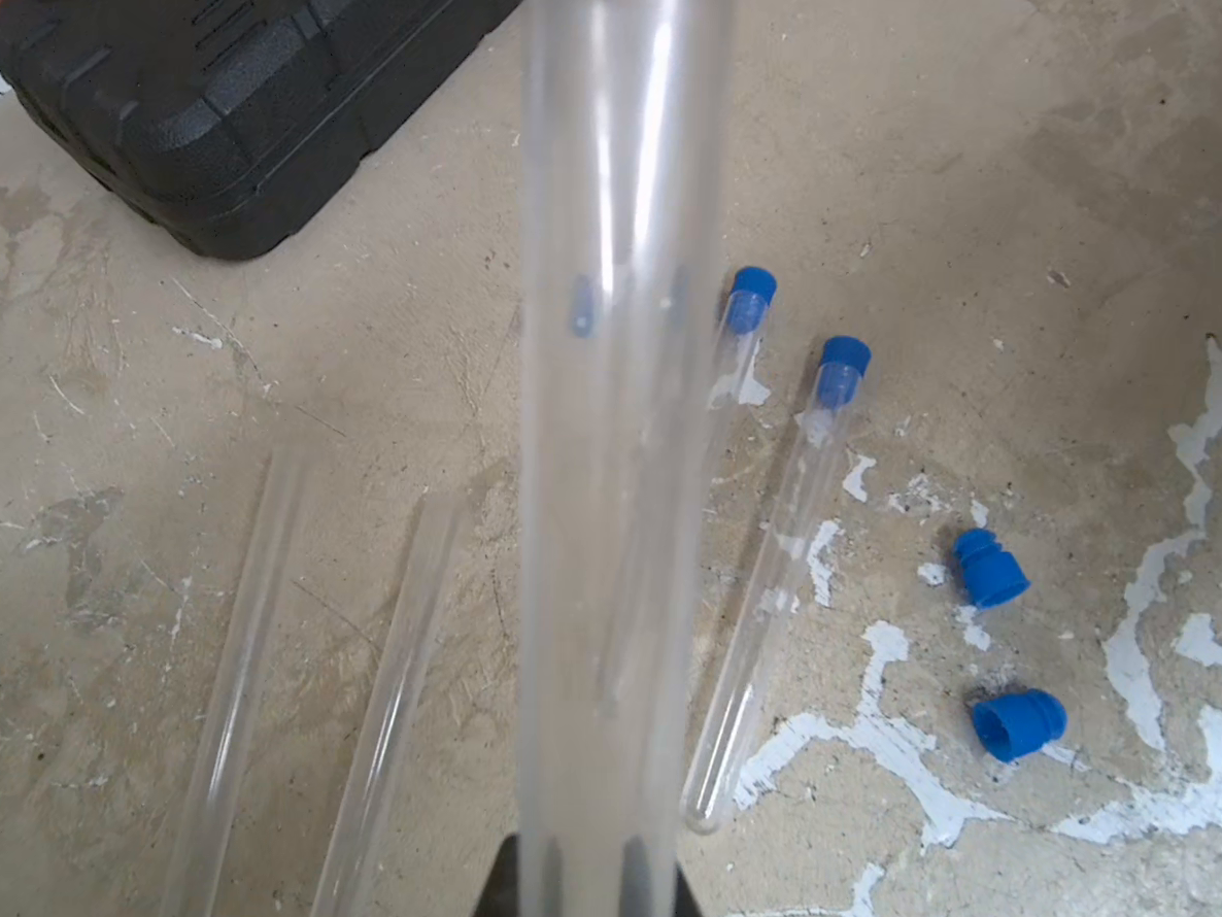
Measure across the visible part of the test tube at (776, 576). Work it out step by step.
Real size: about 16.1 cm
Edge pixels: (695, 832), (852, 338)
Size in the image = sqrt((852 - 695)^2 + (832 - 338)^2) = 518 px
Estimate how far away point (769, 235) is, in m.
0.284
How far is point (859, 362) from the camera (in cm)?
24.4
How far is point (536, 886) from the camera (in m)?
0.079
